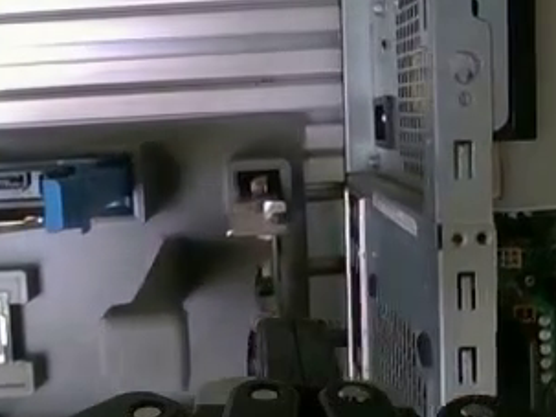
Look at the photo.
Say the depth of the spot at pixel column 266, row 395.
It's about 12 centimeters away.
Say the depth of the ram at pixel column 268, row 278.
It's about 31 centimeters away.
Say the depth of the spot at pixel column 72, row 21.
It's about 36 centimeters away.
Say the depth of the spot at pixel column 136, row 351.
It's about 24 centimeters away.
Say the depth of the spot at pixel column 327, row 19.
It's about 37 centimeters away.
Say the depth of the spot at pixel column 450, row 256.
It's about 21 centimeters away.
